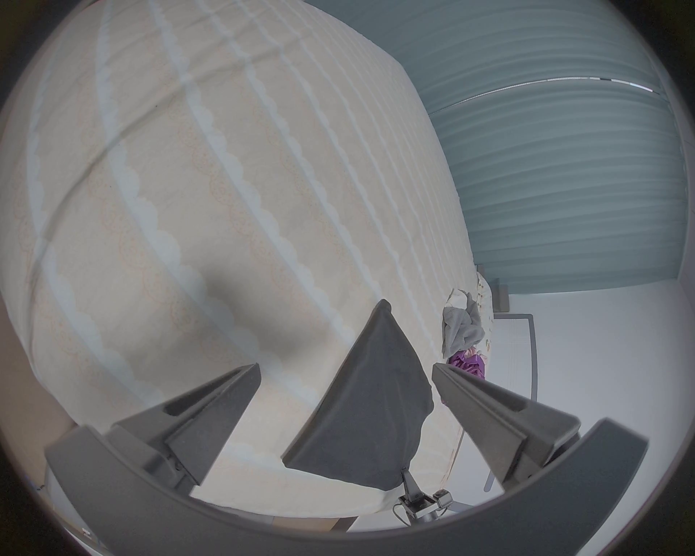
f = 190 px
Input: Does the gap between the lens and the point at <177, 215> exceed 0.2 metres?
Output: No.
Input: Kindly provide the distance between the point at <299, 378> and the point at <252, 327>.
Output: Approx. 0.067 metres.
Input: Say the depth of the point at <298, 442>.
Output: Approx. 0.142 metres.
